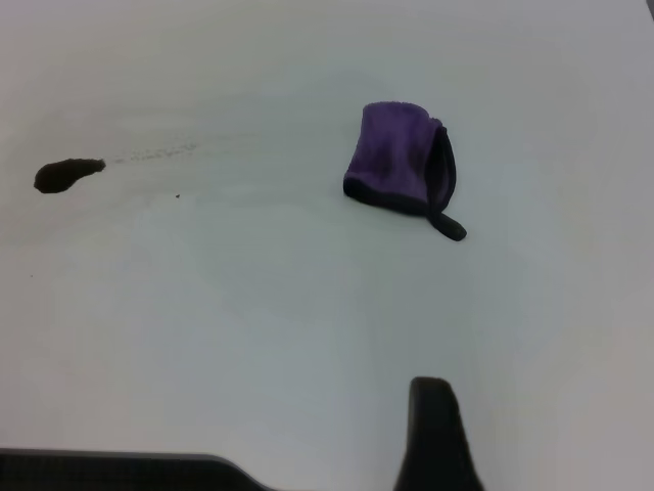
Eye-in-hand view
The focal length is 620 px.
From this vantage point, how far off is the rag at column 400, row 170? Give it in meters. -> around 0.583 meters
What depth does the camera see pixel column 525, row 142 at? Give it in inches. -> around 24.7 inches
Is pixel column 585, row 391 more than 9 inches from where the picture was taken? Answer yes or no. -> yes
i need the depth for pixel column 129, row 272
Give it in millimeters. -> around 558 millimeters
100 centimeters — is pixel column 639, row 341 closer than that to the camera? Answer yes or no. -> yes
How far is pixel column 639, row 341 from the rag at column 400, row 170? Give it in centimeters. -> around 24.8 centimeters
